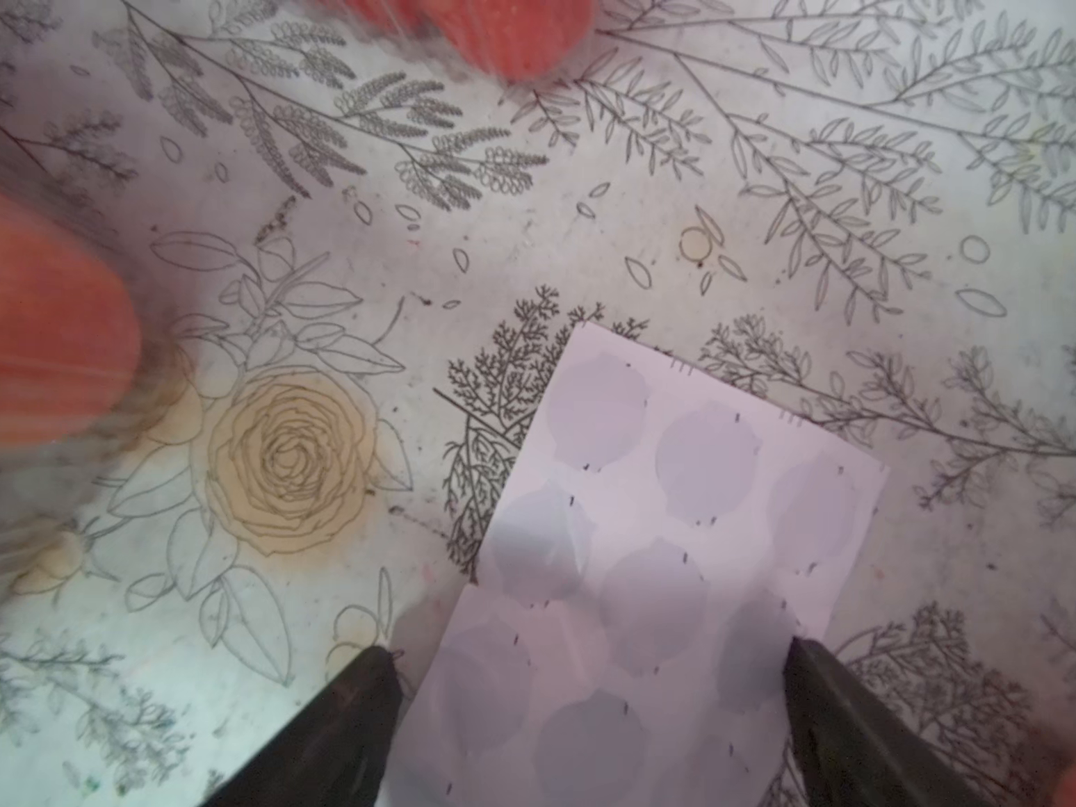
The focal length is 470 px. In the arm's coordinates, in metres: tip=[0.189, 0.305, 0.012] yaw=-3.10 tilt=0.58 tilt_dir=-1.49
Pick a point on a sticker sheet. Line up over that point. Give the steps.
Sticker sheet: at (649, 540)
Where the gripper would land: (591, 665)
Offset right in the image ≈ 0.012 m
Offset up in the image ≈ 0.025 m
Image right, in the arm's axes = (cos(yaw), sin(yaw)) = (cos(-3.10), sin(-3.10)) = (-0.999, -0.042)
Image up, in the arm's axes = (-sin(yaw), cos(yaw)) = (0.042, -0.999)
Move = offset right × image right + offset up × image up = 0.012 × (-0.999, -0.042) + 0.025 × (0.042, -0.999) = (-0.011, -0.025) m
Target = tip + move = (0.189, 0.305) + (-0.011, -0.025) = (0.178, 0.280) m
Length of the move = √((-0.011)² + (-0.025)²) = 0.027 m
Lined up to begin with (within 0.02 m)? 0.027 ≥ 0.02, so no
